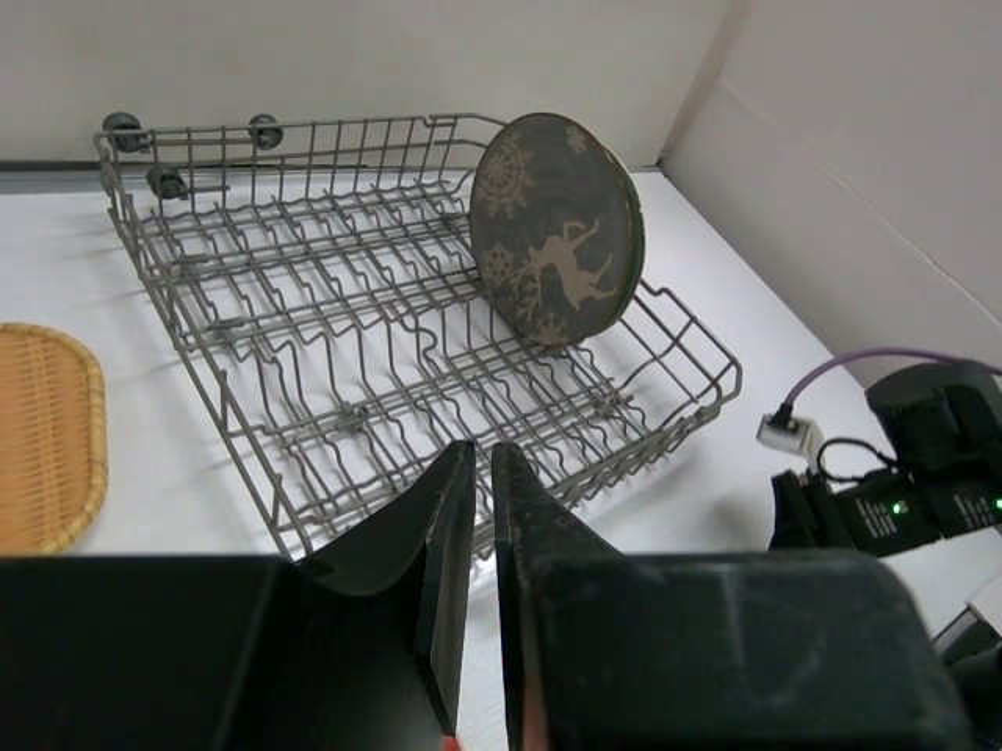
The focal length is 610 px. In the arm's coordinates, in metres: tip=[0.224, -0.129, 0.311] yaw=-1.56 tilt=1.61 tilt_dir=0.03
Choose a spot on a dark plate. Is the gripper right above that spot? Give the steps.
Dark plate: pixel (555, 233)
Going straight down, the gripper lands at: (341, 727)
Error right in the picture: about 0.114 m
Error up in the picture: about 0.393 m
Picture right, in the arm's axes = (cos(yaw), sin(yaw)) = (cos(-1.56), sin(-1.56)) = (0.011, -1.000)
Picture up, in the arm's axes = (-sin(yaw), cos(yaw)) = (1.000, 0.011)
Move = error right * picture right + error up * picture up = 0.114 * (0.011, -1.000) + 0.393 * (1.000, 0.011) = (0.394, -0.110) m
New position = tip + move = (0.224, -0.129) + (0.394, -0.110) = (0.618, -0.239) m
Length of the move = sqrt(0.394^2 + (-0.110)^2) = 0.409 m
Lined up (within 0.02 m)? 0.409 >= 0.02, so no
